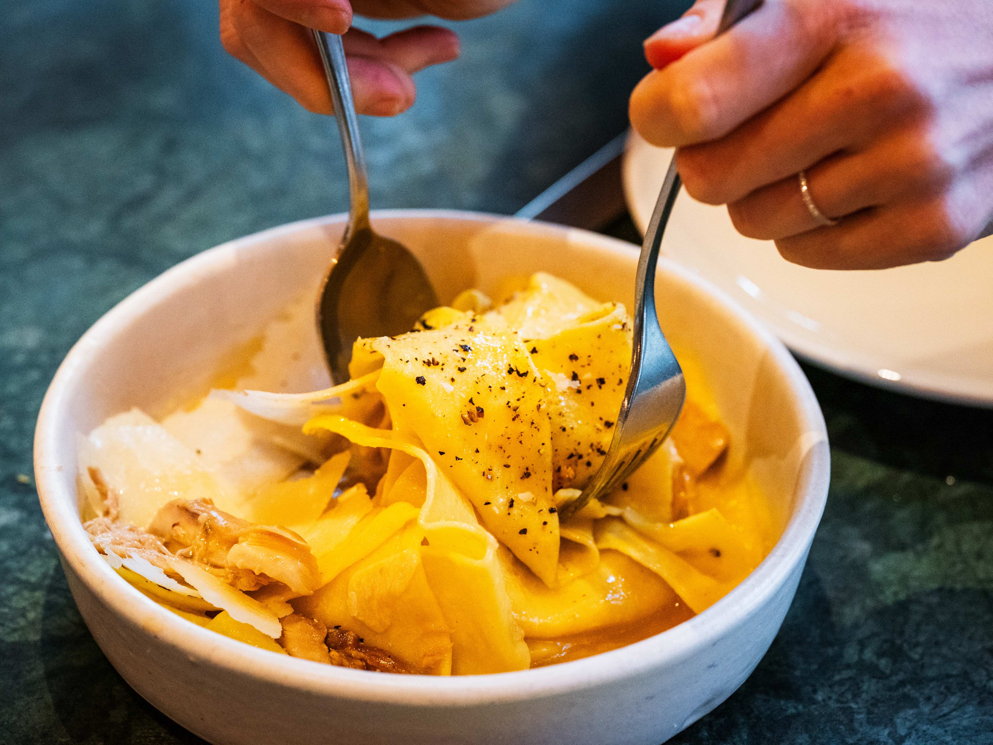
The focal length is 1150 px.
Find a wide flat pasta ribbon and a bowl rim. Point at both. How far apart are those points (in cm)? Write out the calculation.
Wide flat pasta ribbon: at (452, 561), depth ≈ 25.6 cm
Bowl rim: at (415, 686), depth ≈ 21.8 cm
Gap across the image ≈ 1.8 cm
Depth gap = 25.6 - 21.8 = 3.8 cm
Straight-line distance = √(gap across the image² + depth gap²) = √(1.8² + 3.8²) = 4.2 cm
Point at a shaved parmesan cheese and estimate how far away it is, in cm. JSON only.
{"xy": [307, 402], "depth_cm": 30.5}
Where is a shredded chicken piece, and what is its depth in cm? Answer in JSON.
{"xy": [237, 547], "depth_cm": 26.6}
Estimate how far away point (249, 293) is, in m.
0.344
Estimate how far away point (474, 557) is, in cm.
26.1
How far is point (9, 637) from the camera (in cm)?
27.8
